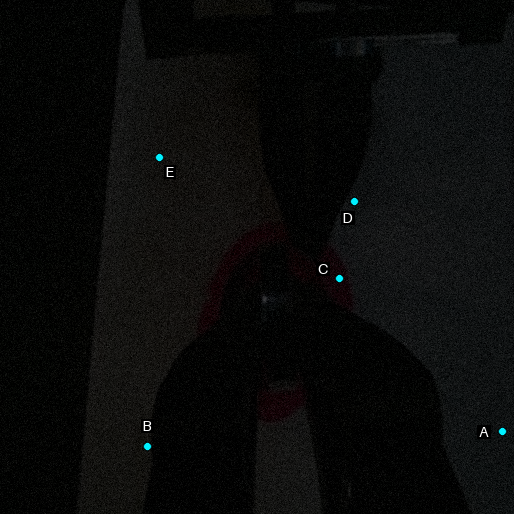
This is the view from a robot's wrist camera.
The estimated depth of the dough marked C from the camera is 20 cm.
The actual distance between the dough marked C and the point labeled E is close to 13 cm.
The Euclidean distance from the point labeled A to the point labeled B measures 22 cm.
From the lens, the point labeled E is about 22 cm away.
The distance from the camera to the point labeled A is 20 cm.
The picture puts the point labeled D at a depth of 22 cm.
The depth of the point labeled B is 21 cm.
